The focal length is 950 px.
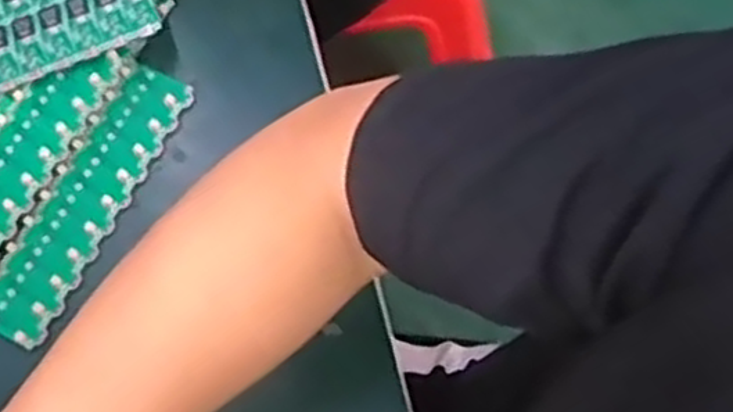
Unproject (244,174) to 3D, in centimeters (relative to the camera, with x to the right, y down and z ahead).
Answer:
(-5.1, -1.3, 39.7)

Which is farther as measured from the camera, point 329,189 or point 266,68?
point 266,68

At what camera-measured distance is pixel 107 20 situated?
23.09 inches

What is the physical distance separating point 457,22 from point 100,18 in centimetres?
46.9

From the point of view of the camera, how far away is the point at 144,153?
584mm

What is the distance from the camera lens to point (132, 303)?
384mm

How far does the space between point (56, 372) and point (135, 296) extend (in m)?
0.04

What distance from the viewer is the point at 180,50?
60.6 centimetres

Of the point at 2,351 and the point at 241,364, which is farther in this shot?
the point at 2,351

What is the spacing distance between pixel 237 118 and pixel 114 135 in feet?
0.25

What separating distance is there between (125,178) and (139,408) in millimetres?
230

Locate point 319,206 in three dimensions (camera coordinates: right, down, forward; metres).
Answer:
(-0.019, 0.000, 0.380)

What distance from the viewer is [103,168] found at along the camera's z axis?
0.58 metres

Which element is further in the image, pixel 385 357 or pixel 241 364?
pixel 385 357

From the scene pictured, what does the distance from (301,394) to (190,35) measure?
240 mm

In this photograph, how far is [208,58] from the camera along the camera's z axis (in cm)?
60.4

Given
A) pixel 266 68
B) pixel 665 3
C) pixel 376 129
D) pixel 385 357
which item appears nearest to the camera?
pixel 376 129

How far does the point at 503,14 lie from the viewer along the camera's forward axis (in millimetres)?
1357

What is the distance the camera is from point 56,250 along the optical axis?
56.4 cm

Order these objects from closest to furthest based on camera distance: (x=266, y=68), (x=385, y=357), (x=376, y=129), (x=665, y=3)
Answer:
(x=376, y=129) → (x=385, y=357) → (x=266, y=68) → (x=665, y=3)

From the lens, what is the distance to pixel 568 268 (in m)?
0.29

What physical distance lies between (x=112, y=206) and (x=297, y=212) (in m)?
0.23

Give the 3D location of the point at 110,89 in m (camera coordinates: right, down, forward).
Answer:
(-0.161, -0.073, 0.591)
